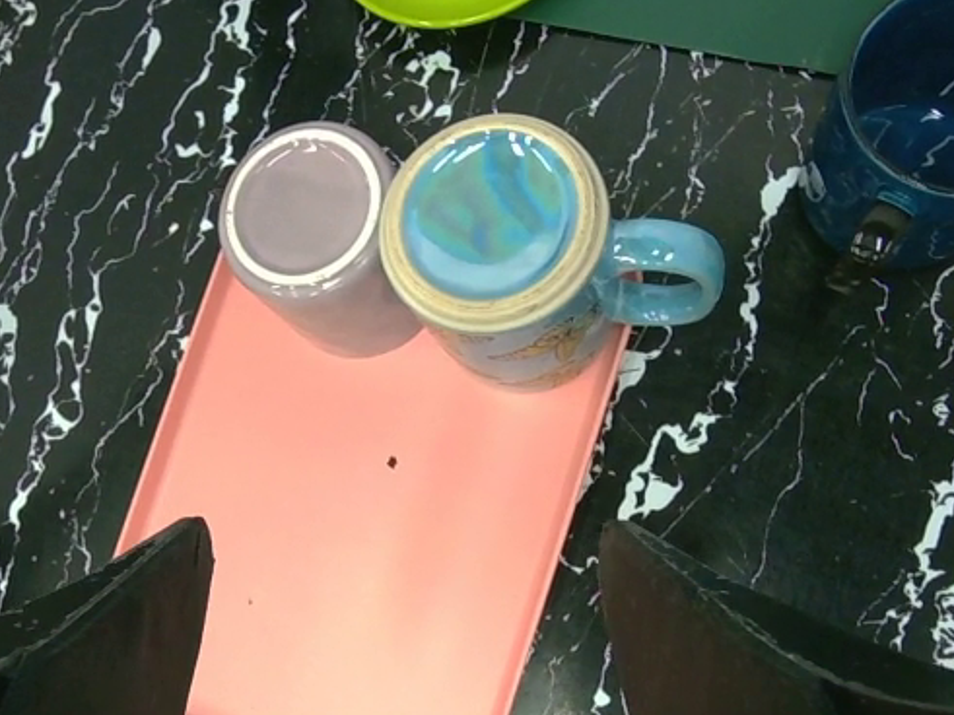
[request] Would a straight-line move of 500 mm from the gripper's fingertips be too short to reach the pink tray at 385,500?
[reply] No
[request] Given the handle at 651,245, is the pink tray at 385,500 left or right of it in the image?
[reply] left
[request] Horizontally in the frame, is the blue mug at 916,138 to the right or left of the hand?
[reply] right
[request] To place the pink tray at 385,500 at the blue mug, would a person move it down or up in the picture?
[reply] up
[request] To reach the pink tray at 385,500, which vertical direction in the picture must the handle travel?
[reply] down
[request] Is 100 mm of forward travel enough to carry the fingertips beyond the point where they line up with the handle?
[reply] No
